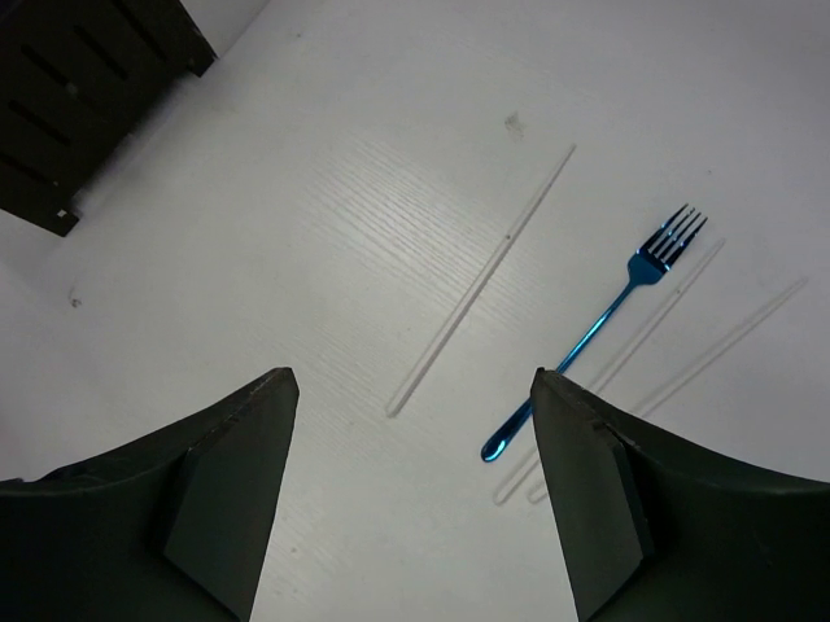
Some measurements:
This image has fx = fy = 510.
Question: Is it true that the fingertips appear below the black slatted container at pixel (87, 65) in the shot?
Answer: Yes.

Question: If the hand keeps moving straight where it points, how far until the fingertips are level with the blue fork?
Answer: The blue fork is 16.9 centimeters ahead.

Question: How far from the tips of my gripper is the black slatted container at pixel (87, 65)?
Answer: I'd put it at 33.5 centimeters.

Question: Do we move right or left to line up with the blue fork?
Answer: Right, as far as I can tell.

